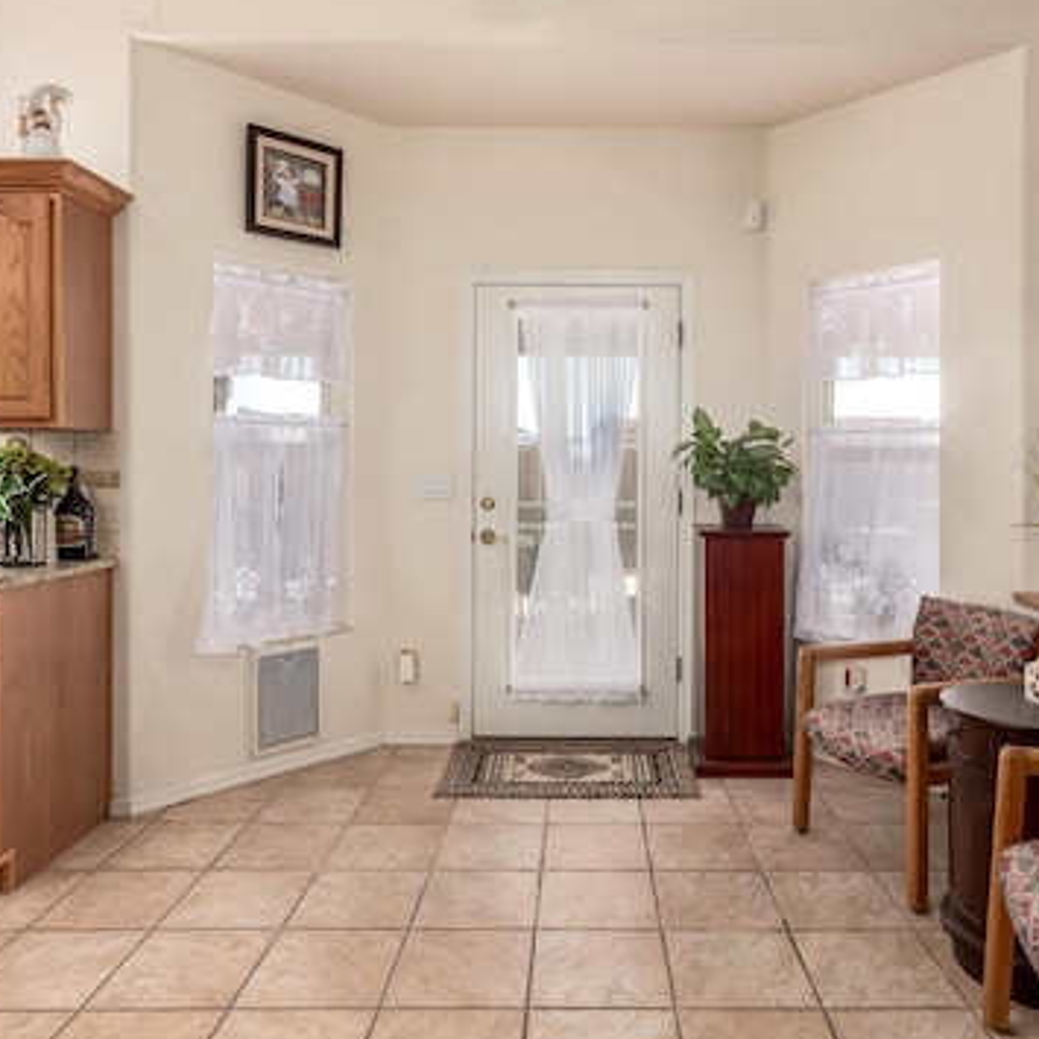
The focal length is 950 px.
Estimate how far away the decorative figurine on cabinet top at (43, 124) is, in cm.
333.8
